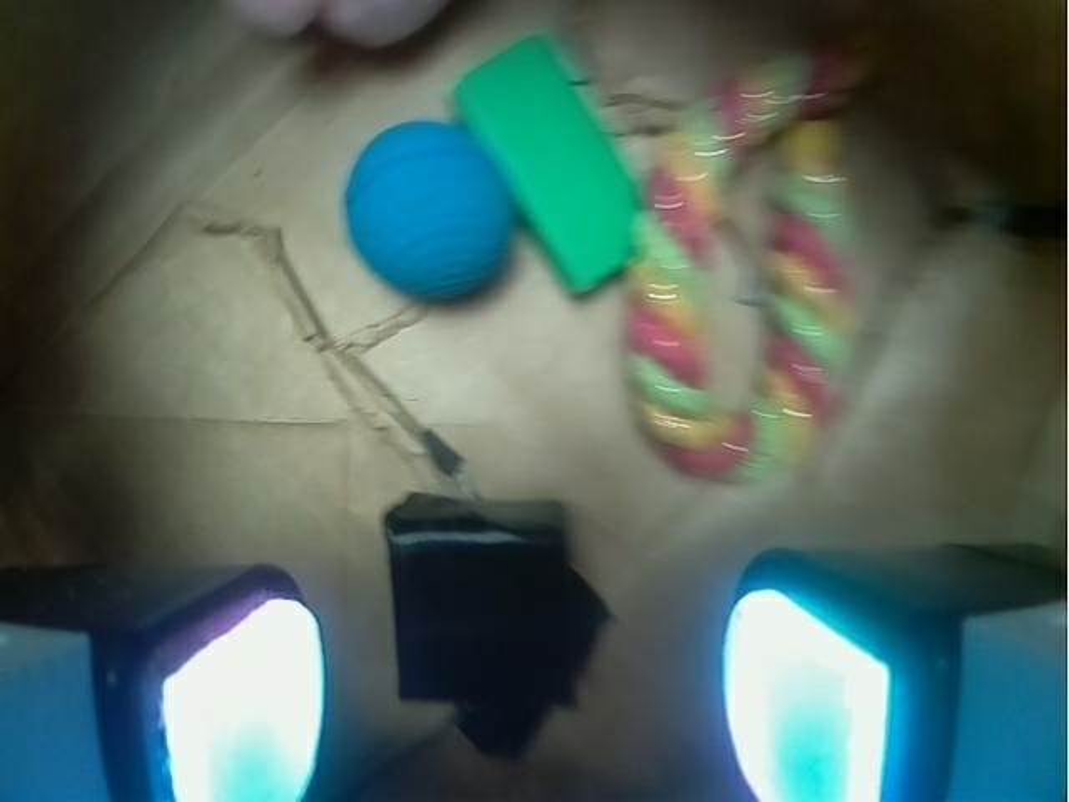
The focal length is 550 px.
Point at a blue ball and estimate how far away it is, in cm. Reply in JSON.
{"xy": [430, 211], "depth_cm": 12.6}
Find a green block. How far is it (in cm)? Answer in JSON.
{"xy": [547, 159], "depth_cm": 14.0}
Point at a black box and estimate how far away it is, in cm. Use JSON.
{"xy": [480, 610], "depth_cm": 13.7}
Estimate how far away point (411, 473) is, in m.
0.161
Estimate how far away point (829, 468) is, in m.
0.147
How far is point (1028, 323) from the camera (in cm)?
12.0
